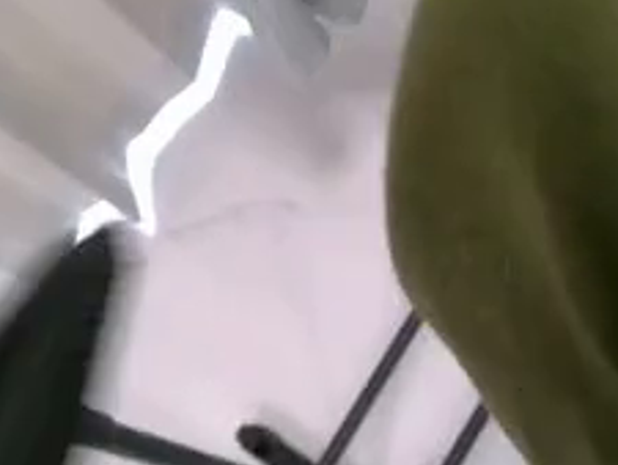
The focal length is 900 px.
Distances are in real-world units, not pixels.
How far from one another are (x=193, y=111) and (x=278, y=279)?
0.370 metres

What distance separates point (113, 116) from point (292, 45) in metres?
0.628

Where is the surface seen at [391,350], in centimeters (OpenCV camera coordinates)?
(10.7, 15.2, 112.8)

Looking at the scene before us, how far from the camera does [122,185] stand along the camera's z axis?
56.59 inches

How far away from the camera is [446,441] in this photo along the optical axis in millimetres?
1042

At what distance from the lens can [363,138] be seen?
1.292 metres

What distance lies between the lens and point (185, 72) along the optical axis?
1.450m

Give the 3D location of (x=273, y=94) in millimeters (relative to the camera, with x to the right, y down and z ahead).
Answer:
(-54, -214, 1407)

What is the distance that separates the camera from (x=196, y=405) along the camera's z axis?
1.235 m

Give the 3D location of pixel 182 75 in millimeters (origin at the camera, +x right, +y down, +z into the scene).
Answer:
(-202, -250, 1449)

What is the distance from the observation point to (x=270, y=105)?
1.405 m

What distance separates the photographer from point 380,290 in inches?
46.28

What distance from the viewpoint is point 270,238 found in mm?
1304

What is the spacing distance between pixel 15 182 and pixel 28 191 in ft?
0.090

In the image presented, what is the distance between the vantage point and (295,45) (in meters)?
0.845
